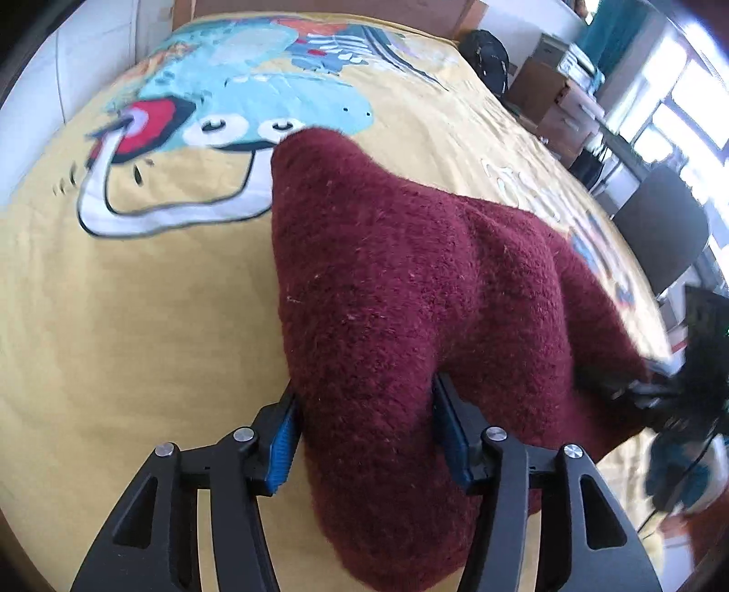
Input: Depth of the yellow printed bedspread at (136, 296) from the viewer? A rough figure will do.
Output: 15 centimetres
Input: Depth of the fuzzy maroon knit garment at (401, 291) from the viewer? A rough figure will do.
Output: 11 centimetres
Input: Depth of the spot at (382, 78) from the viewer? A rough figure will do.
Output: 51 centimetres
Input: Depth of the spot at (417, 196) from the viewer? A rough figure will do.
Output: 13 centimetres
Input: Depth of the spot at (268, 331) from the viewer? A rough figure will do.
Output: 17 centimetres
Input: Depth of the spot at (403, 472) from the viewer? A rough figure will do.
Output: 9 centimetres
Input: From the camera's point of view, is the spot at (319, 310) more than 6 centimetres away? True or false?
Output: true
